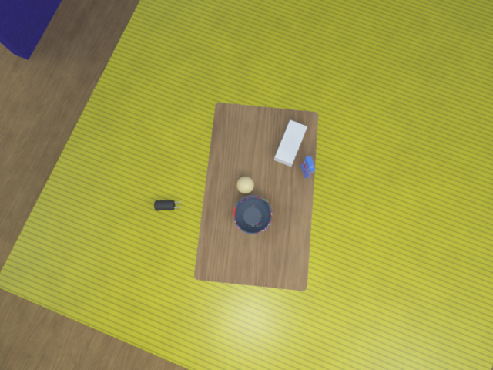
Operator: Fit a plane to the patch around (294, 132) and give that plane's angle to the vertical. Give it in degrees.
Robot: 90 deg
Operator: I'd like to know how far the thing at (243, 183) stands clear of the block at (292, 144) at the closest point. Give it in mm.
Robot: 75 millimeters
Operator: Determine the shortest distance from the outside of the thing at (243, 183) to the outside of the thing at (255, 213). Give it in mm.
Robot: 13 millimeters
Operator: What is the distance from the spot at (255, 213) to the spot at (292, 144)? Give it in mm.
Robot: 185 millimeters
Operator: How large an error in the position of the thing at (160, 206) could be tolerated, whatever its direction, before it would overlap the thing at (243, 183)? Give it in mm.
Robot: 136 millimeters
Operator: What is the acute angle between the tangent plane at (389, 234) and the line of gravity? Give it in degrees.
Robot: 90 deg
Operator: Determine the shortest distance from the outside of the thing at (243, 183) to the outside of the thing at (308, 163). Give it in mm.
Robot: 122 millimeters
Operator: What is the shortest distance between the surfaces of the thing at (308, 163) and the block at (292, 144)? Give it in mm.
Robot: 21 millimeters
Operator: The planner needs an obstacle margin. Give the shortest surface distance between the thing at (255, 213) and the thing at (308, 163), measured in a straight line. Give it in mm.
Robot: 111 millimeters
